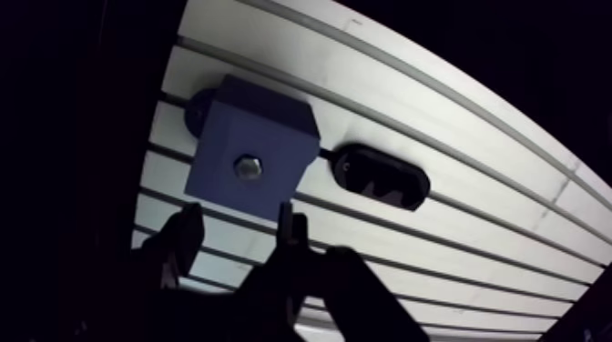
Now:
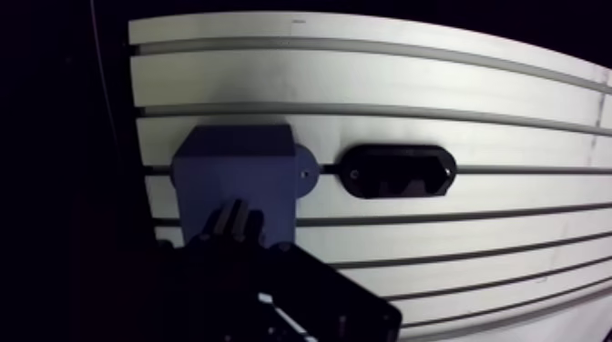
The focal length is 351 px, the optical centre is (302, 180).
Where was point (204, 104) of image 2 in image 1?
[242, 57]
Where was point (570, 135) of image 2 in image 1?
[528, 201]
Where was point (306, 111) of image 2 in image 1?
[327, 98]
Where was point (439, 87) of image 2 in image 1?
[442, 122]
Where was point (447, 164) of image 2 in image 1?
[424, 186]
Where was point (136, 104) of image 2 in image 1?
[179, 32]
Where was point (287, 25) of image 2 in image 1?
[345, 21]
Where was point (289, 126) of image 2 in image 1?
[309, 106]
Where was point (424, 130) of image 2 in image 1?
[415, 151]
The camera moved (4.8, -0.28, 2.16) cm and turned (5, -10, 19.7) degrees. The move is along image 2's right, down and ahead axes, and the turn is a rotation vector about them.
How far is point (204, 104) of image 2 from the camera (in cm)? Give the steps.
Match in image 1: (242, 57)
Lens distortion: too large to triangulate
Depth by eye: about 26.0 cm
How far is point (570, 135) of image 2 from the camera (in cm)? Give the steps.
Match in image 1: (528, 201)
Lens distortion: too large to triangulate
Depth by eye: about 29.0 cm
